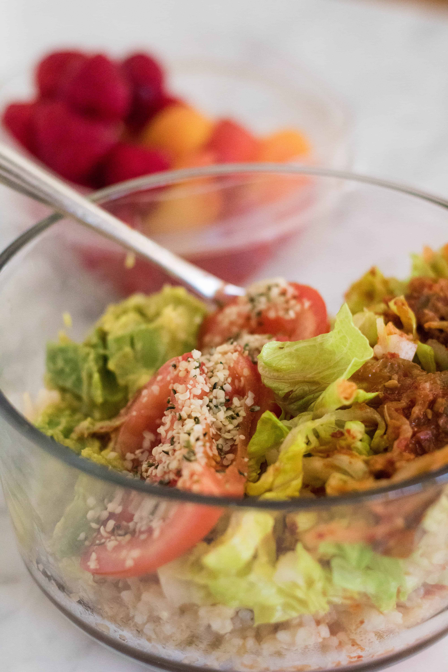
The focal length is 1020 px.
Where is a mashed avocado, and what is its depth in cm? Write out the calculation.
Location: (115, 361)
Opposite edges: (41, 431), (188, 293)
Apparent span = √((188 − 41)² + (431 − 293)²) = 202 px
Actual span ≈ 5.1 cm
Distance from the camera = focal length × actual span ÷ apparent span = 1020 × 5.1 ÷ 202 = 25.8 cm
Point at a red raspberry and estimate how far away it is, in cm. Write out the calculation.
Location: (70, 140)
Opposite edges: (33, 117), (101, 158)
Apparent span = √((101 − 33)² + (158 − 117)²) = 79 px
Actual span ≈ 2.5 cm
Distance from the camera = focal length × actual span ÷ apparent span = 1020 × 2.5 ÷ 79 = 32.3 cm
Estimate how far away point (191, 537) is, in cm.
18.7
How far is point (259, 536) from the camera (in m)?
0.186
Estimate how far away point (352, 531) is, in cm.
18.5
